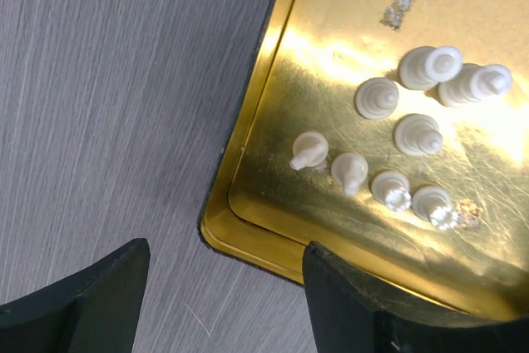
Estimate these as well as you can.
Depth to the little cream-white pawn near (x=348, y=168), please.
17.7 centimetres

distance camera the tray near (x=495, y=268)
18.4 centimetres

Would you mind estimating how wide the little cream-white pawn near (x=348, y=168) is?
1.7 centimetres

Tell me the distance from the camera to the white pawn near (x=417, y=132).
16.4 centimetres

